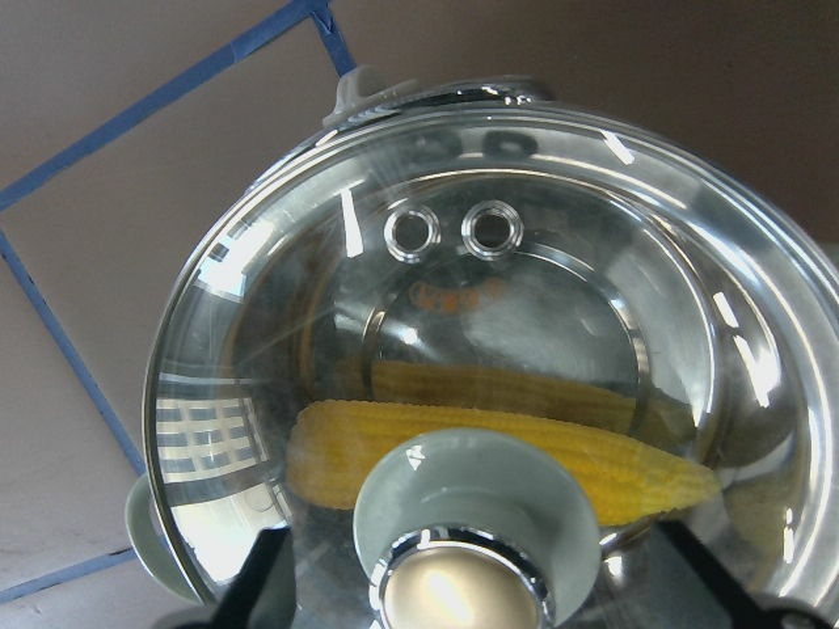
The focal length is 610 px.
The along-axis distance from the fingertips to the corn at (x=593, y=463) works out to 3.1 inches.
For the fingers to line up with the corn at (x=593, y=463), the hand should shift 2.2 inches to the right.
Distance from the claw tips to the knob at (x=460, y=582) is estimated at 1.2 inches.
